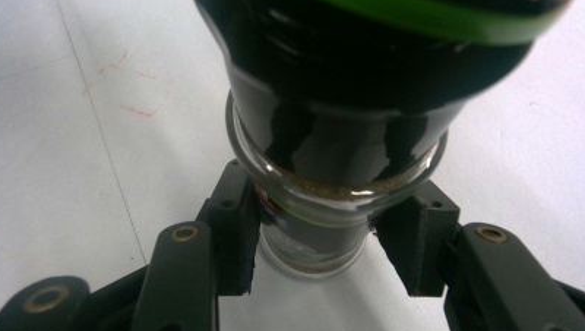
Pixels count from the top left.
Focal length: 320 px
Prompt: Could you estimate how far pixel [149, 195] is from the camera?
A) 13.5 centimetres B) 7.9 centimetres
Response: A

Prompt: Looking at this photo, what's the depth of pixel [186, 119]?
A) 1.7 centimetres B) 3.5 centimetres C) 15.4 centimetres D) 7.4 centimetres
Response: C

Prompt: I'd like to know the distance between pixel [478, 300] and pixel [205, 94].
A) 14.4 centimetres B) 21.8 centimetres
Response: A

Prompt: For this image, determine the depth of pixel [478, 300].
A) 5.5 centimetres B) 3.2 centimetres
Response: A

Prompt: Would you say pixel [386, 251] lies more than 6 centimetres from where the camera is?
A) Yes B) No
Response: A

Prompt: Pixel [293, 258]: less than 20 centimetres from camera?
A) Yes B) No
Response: A

